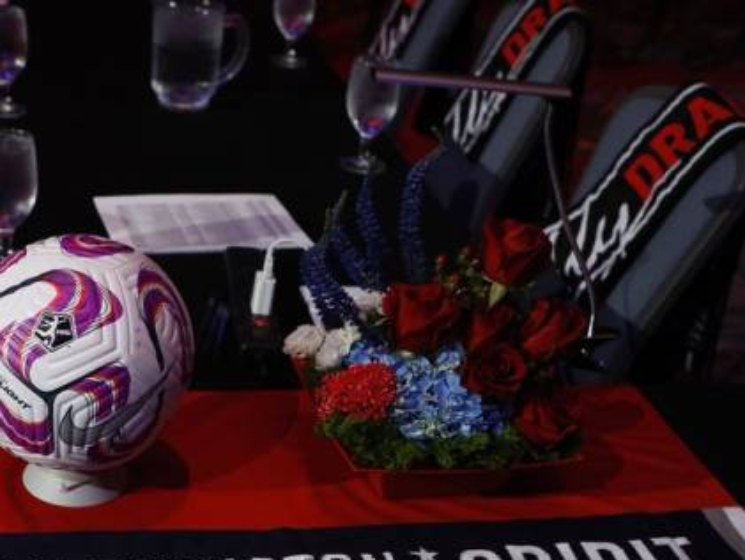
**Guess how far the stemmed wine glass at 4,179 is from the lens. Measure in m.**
1.87 m.

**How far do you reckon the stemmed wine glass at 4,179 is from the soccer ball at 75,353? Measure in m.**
0.55 m.

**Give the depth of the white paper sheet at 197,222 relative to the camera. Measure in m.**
2.08 m.

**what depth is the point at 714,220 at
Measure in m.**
1.97 m.

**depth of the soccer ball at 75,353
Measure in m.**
1.37 m.

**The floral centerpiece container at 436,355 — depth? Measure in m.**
1.49 m.

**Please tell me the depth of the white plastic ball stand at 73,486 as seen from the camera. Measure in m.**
1.51 m.

